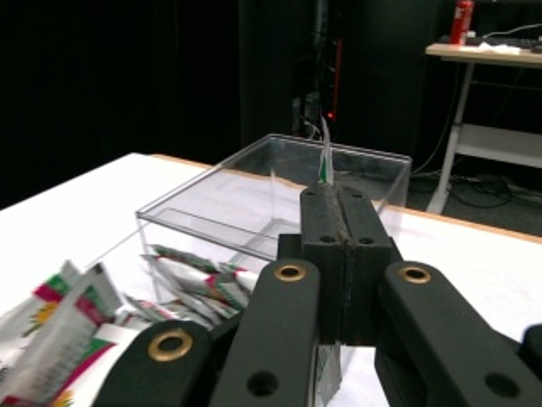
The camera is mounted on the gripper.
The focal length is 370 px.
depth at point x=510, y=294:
328 mm
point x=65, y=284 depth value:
206 mm
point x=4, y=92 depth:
1089 mm
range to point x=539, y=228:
1585 mm
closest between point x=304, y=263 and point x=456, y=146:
Point x=304, y=263
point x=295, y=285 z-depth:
68 mm
